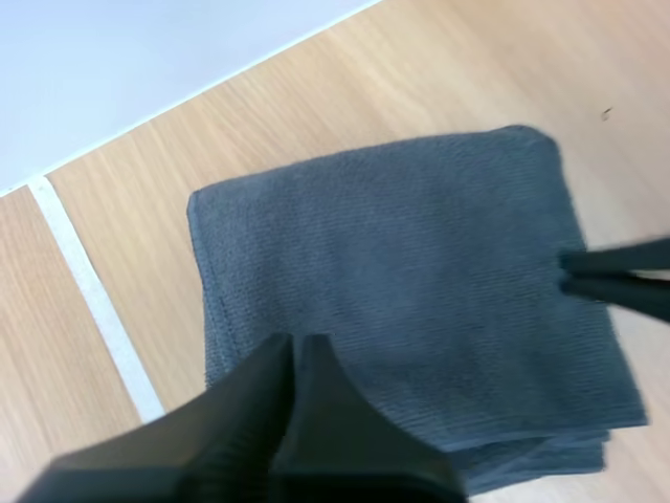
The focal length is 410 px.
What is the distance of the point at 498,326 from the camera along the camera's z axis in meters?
0.178

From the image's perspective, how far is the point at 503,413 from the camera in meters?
0.165

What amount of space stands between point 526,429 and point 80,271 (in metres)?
0.240

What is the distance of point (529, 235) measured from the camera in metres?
0.190

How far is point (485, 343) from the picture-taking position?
0.176 m

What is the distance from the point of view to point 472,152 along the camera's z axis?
0.201m

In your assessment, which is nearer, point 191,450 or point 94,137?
point 191,450

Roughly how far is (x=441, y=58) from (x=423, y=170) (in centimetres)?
11.3

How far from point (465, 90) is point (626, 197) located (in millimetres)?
116

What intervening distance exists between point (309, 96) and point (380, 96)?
0.045 m

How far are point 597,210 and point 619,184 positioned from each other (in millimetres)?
23

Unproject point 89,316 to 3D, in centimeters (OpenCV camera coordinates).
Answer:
(-14.0, 3.8, 22.3)

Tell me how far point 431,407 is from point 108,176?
222mm

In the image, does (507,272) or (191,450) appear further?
(507,272)

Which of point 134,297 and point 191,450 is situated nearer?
point 191,450

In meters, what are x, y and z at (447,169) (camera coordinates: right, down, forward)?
(0.051, -0.038, 0.197)

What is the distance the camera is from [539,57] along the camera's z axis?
264mm

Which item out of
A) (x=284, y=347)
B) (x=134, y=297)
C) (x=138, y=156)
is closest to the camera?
(x=284, y=347)

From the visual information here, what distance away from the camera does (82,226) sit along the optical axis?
0.236 meters

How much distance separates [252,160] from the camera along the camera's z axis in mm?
246

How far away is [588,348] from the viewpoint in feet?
0.552

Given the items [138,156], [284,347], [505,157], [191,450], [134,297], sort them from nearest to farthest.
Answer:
[191,450] → [284,347] → [505,157] → [134,297] → [138,156]

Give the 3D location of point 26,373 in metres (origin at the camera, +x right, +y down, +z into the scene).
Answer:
(-0.169, 0.067, 0.216)
